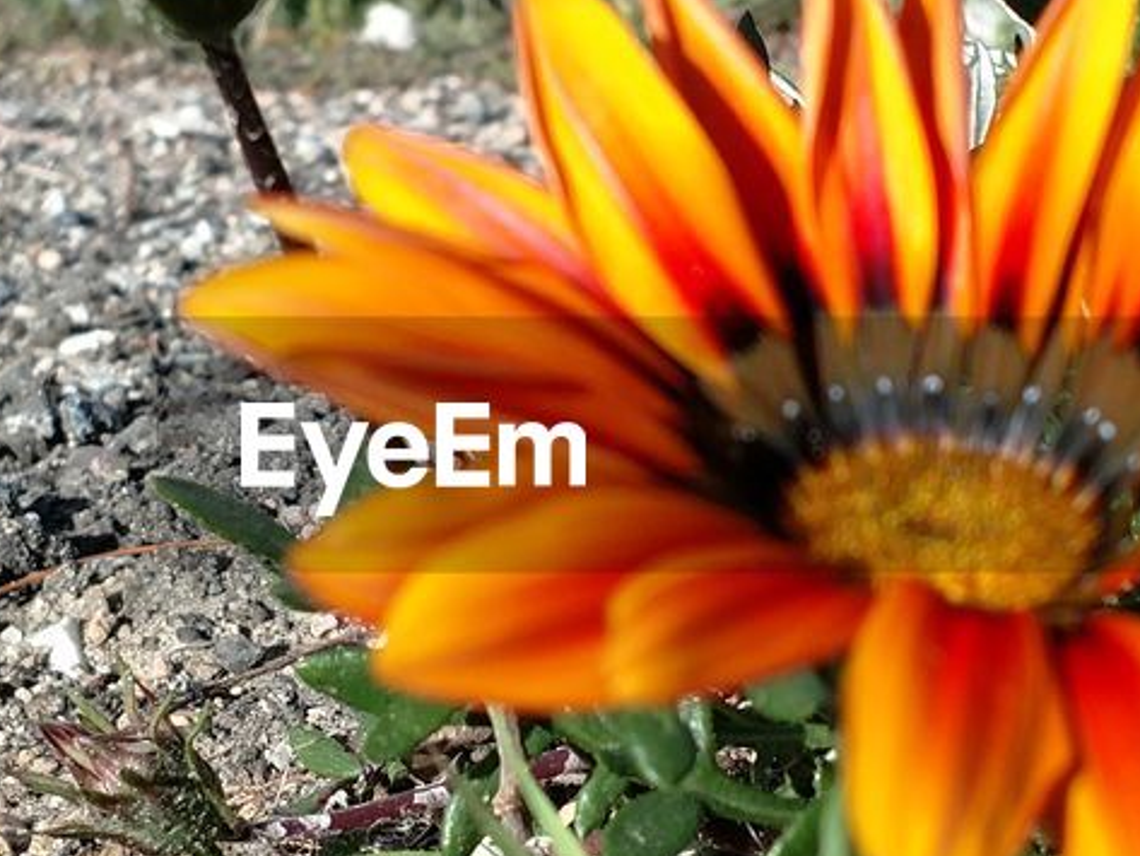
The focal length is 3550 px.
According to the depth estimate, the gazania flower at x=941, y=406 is 20.1 centimeters from the camera.
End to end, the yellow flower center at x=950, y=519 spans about 1.7 centimeters.
